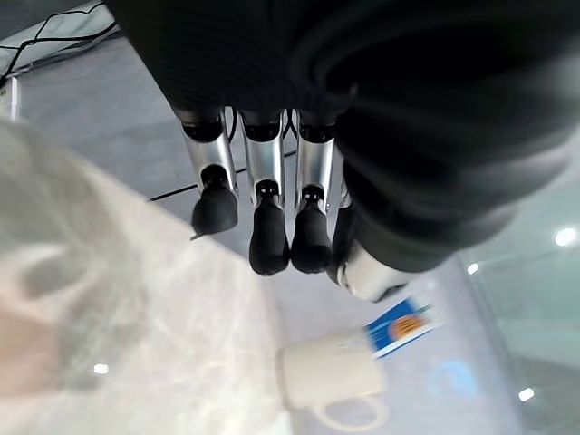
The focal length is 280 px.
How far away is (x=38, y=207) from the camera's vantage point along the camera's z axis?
8.0 cm

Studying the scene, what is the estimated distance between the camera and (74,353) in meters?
0.083

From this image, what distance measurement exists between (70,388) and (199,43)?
0.095 meters

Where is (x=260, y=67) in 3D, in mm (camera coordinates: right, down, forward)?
(-8, -37, 64)

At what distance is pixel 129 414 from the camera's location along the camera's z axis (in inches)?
3.89

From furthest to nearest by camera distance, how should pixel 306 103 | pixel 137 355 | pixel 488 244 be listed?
pixel 488 244 > pixel 137 355 > pixel 306 103

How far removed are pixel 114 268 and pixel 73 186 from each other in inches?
1.21

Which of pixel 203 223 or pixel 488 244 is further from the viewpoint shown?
pixel 488 244

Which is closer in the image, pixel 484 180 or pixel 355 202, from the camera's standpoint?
pixel 484 180

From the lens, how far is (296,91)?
70 millimetres

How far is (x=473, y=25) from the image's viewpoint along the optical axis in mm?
39

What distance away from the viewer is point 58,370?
77mm

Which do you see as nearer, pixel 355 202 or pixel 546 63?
pixel 546 63

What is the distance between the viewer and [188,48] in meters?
0.063

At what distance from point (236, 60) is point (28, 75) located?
30.64 inches

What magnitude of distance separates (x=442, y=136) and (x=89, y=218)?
107mm

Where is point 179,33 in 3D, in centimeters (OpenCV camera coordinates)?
(-2.4, -4.2, 6.0)

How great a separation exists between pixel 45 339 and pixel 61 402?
1.8 cm

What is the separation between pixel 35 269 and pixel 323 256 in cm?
9.1

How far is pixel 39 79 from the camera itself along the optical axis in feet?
1.846

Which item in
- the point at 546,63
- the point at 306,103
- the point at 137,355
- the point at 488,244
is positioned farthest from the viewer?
the point at 488,244

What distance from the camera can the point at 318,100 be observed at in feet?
0.237

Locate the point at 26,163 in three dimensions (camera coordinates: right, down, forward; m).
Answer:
(-0.075, -0.020, 0.079)
